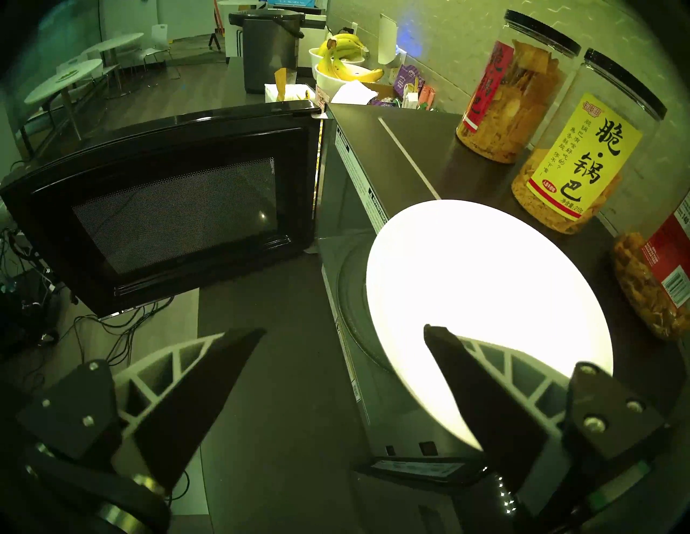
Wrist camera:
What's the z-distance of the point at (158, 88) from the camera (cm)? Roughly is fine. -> The depth is 299 cm.
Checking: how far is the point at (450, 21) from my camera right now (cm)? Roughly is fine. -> About 53 cm.
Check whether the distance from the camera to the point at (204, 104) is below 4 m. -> Yep.
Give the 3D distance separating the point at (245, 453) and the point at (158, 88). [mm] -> Around 4382 mm, point to point.
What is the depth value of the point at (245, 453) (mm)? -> 335 mm from the camera.
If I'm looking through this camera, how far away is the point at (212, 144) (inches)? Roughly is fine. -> Estimated at 12 in.
